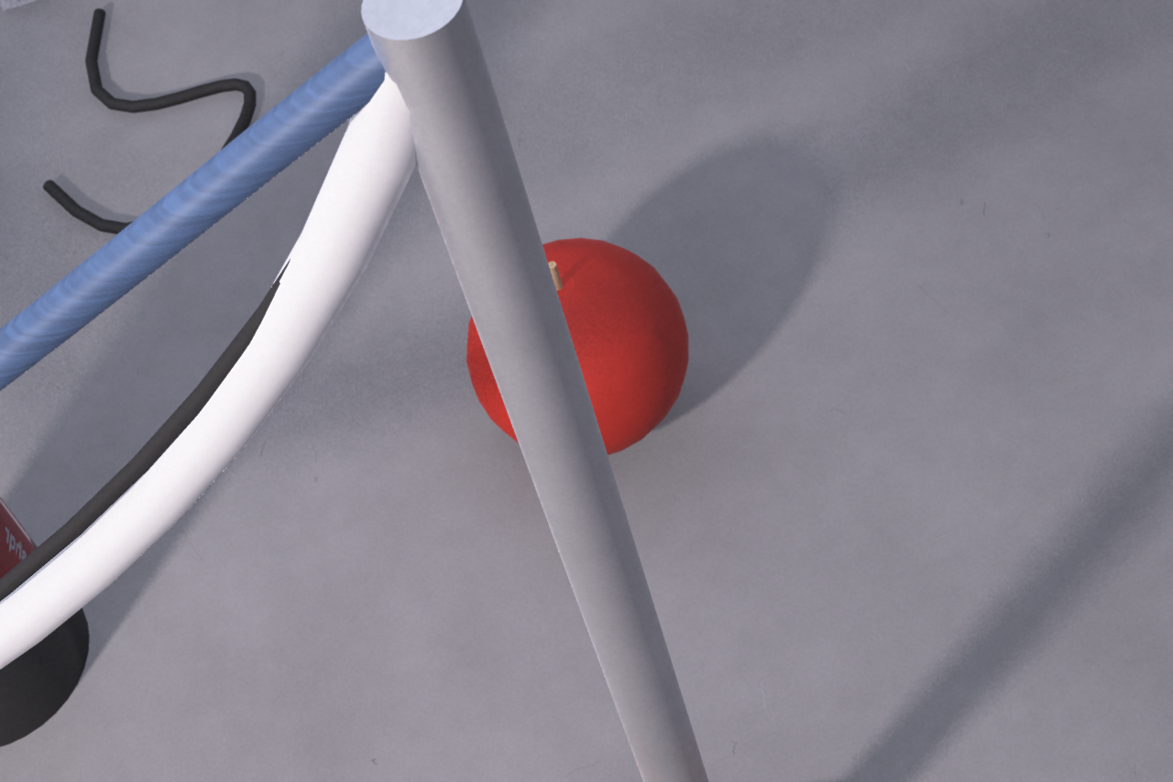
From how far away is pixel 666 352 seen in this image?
0.612 meters

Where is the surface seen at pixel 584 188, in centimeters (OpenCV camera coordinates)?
(-0.1, -6.7, 70.8)

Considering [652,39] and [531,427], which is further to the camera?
[652,39]

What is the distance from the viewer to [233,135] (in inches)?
29.30

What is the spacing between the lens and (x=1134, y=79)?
69.3cm

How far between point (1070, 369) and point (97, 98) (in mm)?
359

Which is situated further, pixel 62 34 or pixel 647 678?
pixel 62 34

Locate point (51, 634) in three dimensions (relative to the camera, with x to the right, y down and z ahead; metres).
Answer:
(-0.153, 0.069, 0.615)

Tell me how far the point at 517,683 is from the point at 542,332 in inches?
11.50

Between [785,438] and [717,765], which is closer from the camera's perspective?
[717,765]

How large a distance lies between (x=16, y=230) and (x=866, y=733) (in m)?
0.350

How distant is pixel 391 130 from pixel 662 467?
35.7 centimetres

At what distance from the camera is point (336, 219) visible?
306mm

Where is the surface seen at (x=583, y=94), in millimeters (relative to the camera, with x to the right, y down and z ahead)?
(-1, -101, 732)

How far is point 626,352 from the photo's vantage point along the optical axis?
1.980ft

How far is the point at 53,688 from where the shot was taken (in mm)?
623

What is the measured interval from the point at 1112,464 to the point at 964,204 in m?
0.106

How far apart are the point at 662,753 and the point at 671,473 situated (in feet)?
0.651

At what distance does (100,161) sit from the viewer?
0.755 meters

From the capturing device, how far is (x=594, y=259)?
0.615 meters

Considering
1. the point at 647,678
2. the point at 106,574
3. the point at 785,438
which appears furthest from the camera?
the point at 785,438

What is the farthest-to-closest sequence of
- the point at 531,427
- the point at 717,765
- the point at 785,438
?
the point at 785,438 → the point at 717,765 → the point at 531,427

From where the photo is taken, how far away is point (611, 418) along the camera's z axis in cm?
60.9
